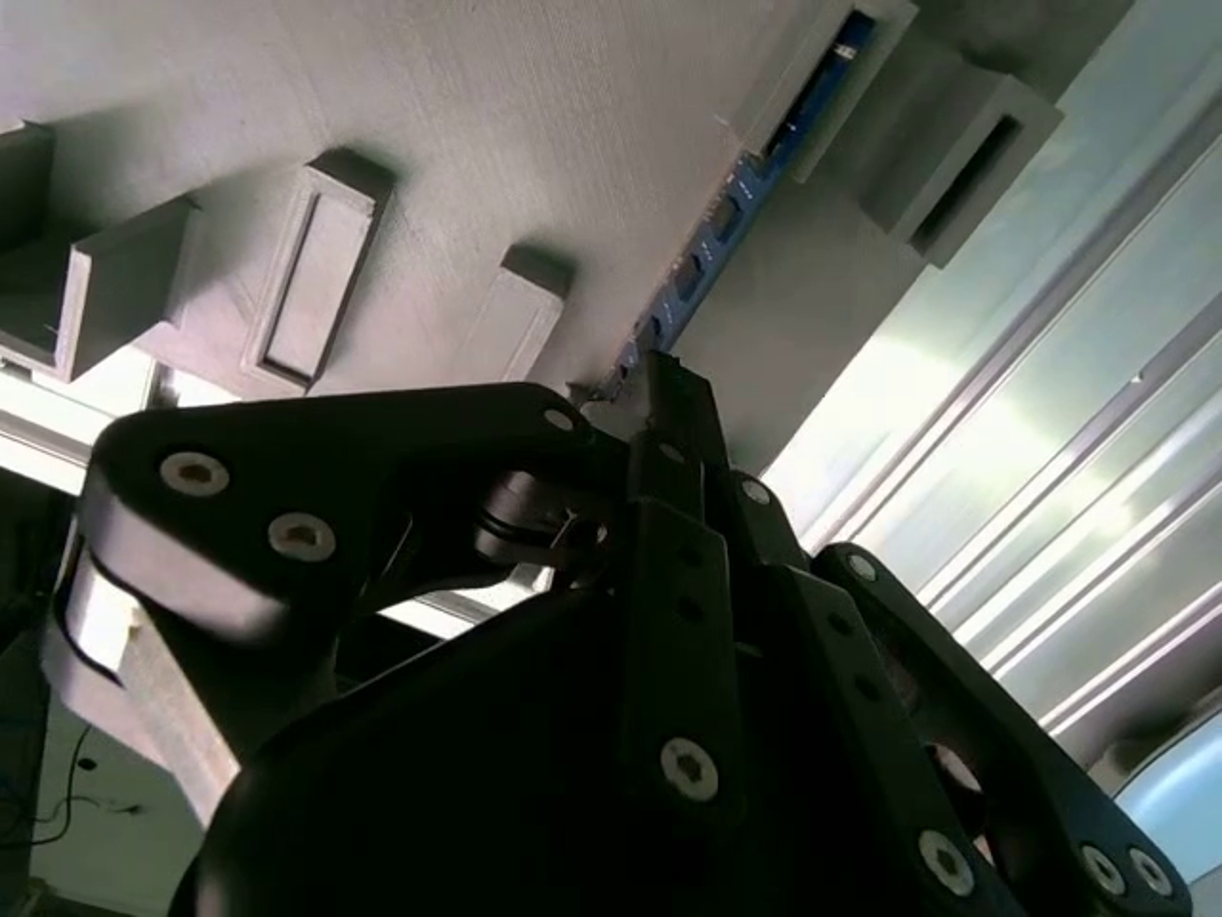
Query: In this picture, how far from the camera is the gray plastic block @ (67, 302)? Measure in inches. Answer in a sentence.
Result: Looking through the camera, the gray plastic block @ (67, 302) is about 6.0 inches away.
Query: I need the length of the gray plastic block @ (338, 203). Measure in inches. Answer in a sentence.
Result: The longest side of the gray plastic block @ (338, 203) is approximately 2.3 inches.
